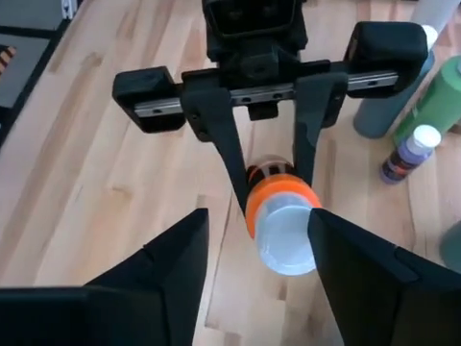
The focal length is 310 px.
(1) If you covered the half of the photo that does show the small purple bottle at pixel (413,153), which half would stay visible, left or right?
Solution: left
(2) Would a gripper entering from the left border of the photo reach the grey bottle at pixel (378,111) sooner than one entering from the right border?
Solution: no
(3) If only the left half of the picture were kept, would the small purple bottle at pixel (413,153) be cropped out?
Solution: yes
